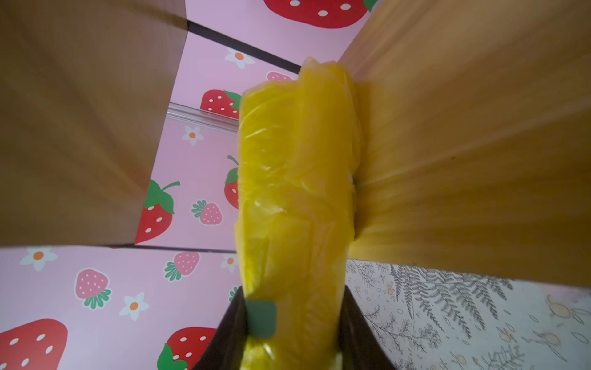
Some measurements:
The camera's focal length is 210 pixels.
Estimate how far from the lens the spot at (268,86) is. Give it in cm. It's 10.8 cm away.
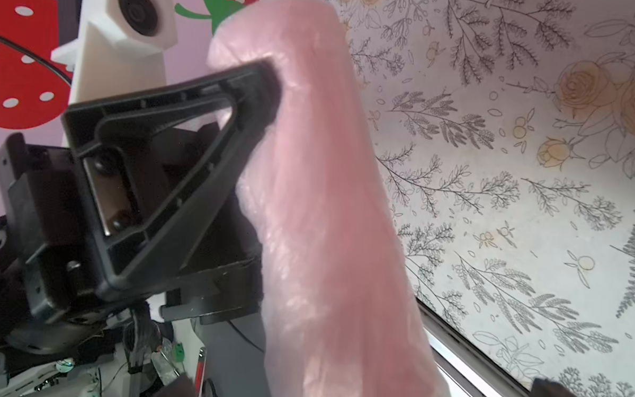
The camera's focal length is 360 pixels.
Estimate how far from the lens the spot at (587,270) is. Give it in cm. It's 19.5 cm away.
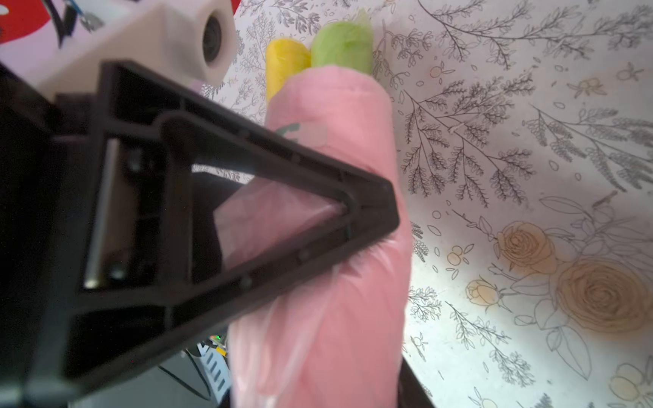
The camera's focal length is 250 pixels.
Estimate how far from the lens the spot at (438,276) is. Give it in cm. It's 19.1 cm away.
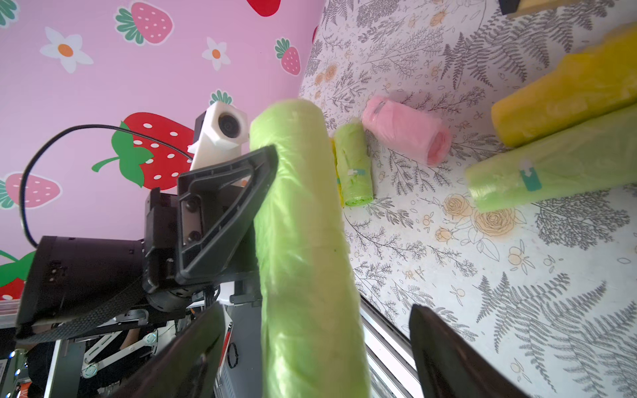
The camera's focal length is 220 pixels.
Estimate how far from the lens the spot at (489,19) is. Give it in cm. It's 28.9 cm away.
